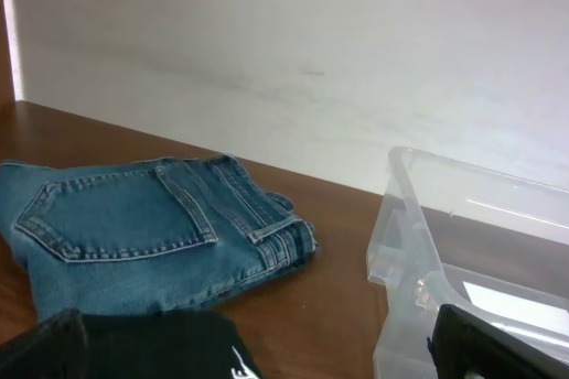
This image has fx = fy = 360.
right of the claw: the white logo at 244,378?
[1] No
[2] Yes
[1]
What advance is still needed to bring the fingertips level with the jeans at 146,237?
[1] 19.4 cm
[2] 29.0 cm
[1]
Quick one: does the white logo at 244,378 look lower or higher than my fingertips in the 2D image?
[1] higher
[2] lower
[2]
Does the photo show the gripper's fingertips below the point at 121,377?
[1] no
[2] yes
[1]
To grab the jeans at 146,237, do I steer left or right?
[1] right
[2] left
[2]
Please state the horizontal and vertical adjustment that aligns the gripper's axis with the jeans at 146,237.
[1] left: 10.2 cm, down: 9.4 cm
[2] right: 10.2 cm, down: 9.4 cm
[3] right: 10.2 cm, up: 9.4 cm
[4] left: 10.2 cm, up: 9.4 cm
[1]
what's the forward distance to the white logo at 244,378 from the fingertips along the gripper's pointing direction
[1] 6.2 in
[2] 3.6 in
[2]
